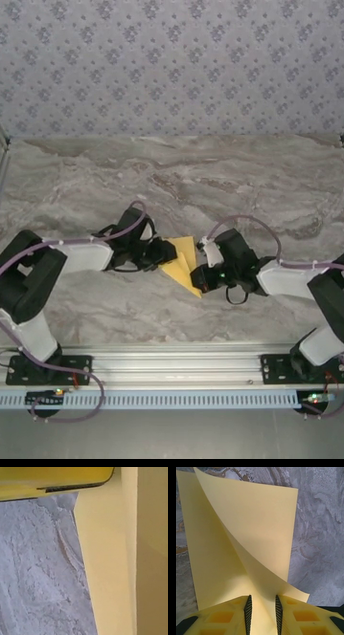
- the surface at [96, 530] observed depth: 130 mm.
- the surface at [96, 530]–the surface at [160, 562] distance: 34 mm.
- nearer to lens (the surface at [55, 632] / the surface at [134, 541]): The surface at [134, 541].
